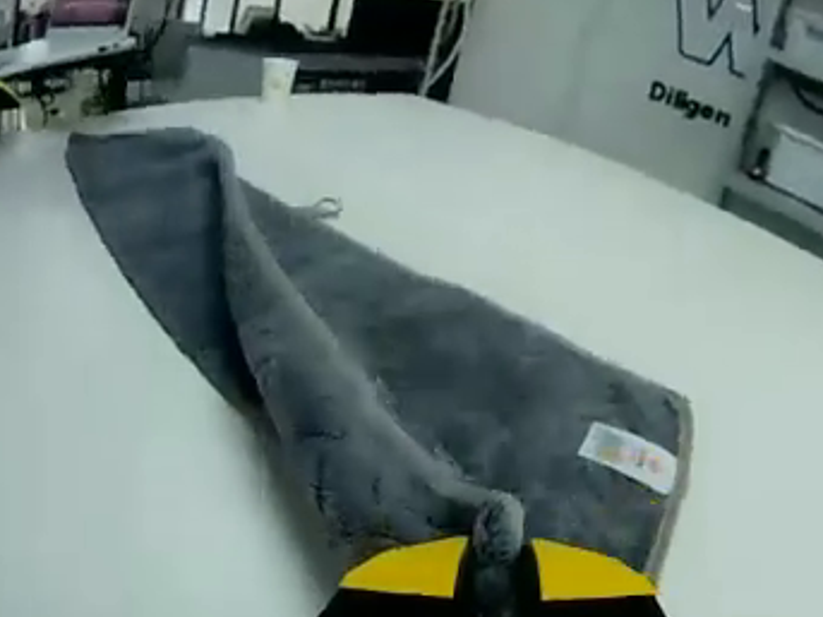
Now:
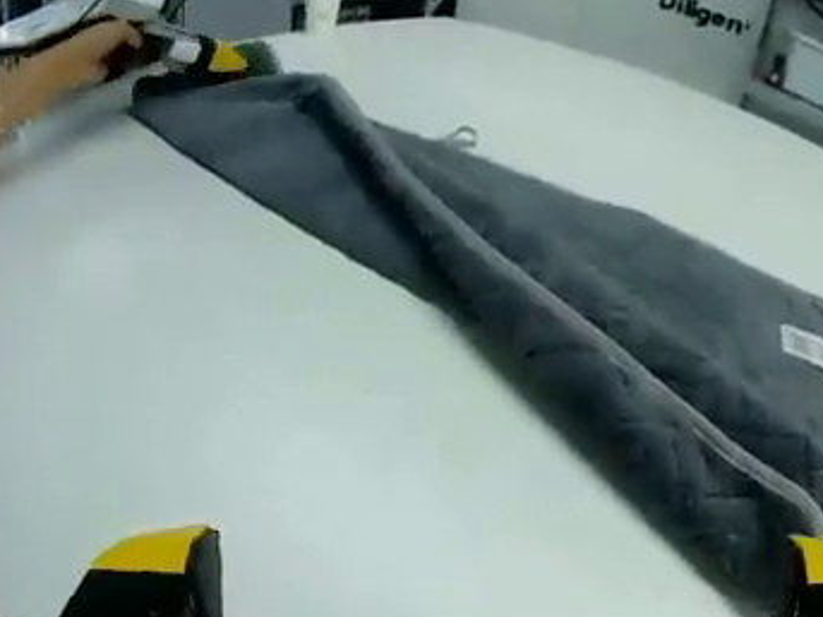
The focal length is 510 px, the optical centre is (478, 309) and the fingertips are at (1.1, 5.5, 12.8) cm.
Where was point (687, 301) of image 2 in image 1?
[469, 388]
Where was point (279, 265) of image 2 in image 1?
[95, 308]
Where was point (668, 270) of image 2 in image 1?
[468, 353]
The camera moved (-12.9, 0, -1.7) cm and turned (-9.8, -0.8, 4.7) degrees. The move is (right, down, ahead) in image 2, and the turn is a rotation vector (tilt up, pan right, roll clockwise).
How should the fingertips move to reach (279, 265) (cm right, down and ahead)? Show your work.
Match in image 1: (95, 308)
Lens distortion: too large to triangulate
Depth ~ 27.5 cm
Right of the camera ~ -11.4 cm
Down from the camera ~ -2.5 cm
Offset = (right, down, depth) - fingertips = (-11.4, -2.5, 27.5) - (1.1, 5.5, 12.8) = (-12.5, -8.0, 14.7) cm
Would the fingertips close on that exact spot? no
